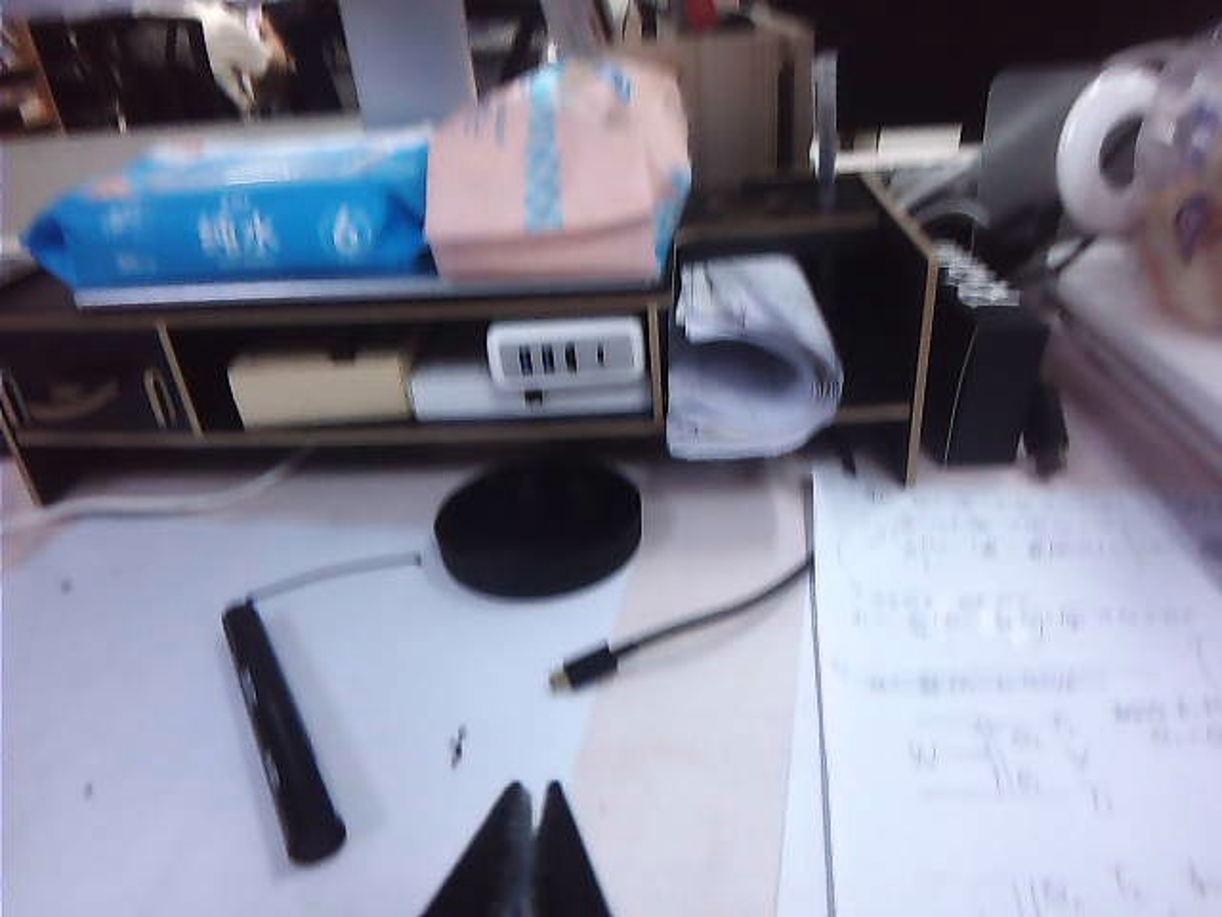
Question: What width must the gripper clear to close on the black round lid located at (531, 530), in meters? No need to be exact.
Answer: 0.10 m.

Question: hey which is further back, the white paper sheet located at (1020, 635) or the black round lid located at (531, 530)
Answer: The black round lid.

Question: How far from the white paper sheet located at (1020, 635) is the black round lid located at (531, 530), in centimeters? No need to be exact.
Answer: 21 cm.

